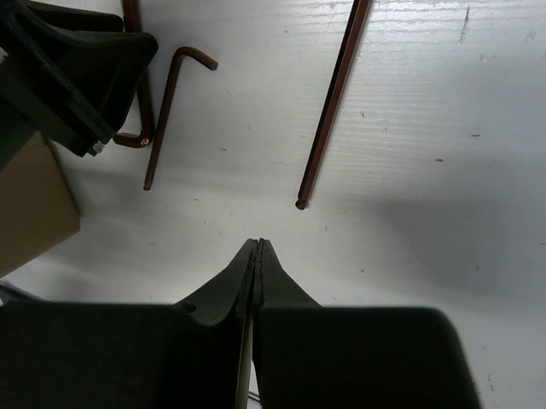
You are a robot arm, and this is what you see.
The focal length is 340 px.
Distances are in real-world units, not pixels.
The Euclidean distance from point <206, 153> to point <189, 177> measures 32 mm.
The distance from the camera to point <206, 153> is 272 mm.
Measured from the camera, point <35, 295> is 590 mm away.
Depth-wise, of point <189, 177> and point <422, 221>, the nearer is point <422, 221>.
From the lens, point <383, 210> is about 223 mm away.
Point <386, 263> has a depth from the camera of 239 mm.
